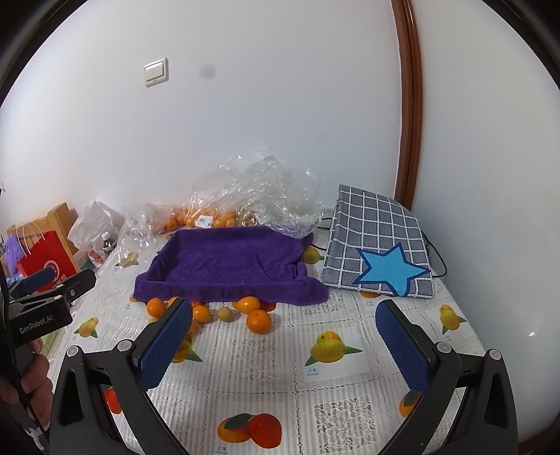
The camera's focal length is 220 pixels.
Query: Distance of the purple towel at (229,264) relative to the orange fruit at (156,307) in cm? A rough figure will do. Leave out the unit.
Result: 19
